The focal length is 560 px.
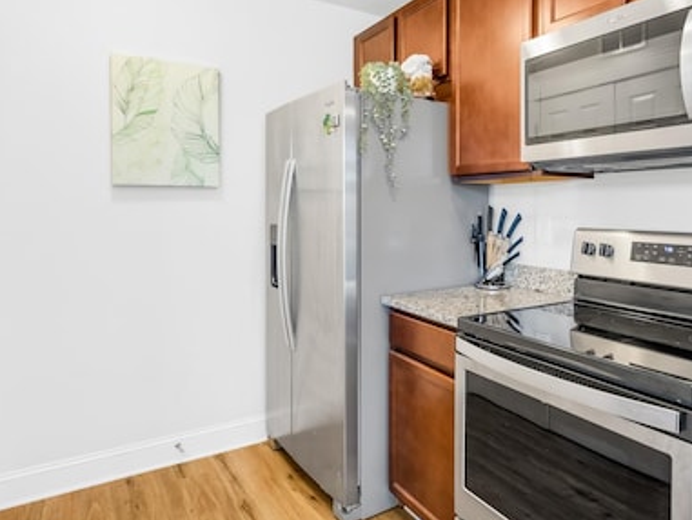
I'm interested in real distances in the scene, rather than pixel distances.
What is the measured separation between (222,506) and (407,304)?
1.23 meters

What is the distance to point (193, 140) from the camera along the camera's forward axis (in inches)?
114

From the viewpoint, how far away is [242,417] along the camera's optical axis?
10.5ft

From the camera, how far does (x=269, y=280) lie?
308 centimetres

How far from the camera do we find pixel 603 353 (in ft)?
4.56

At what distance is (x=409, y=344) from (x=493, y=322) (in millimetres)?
531

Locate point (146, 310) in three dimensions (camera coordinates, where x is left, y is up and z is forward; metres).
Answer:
(0.95, -0.23, 2.94)

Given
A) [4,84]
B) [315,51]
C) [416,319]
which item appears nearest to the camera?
[416,319]

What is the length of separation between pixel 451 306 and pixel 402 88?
91 cm

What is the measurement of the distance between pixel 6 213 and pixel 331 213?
4.65ft

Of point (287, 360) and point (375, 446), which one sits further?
point (287, 360)

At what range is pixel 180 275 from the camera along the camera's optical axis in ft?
9.81

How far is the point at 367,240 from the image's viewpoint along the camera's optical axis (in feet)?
7.44

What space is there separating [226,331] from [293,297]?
2.05ft

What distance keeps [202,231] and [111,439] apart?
1.05 meters

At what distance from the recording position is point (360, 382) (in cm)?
234

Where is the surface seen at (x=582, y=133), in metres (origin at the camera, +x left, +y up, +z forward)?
(-0.76, 0.41, 1.68)

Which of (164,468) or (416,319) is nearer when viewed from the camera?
(416,319)

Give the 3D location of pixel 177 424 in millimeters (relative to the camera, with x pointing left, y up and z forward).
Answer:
(818, -811, 3049)

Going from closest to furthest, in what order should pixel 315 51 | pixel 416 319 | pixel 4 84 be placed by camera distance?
1. pixel 416 319
2. pixel 4 84
3. pixel 315 51

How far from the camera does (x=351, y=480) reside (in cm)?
235

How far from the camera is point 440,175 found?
242 cm

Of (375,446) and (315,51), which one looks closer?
(375,446)
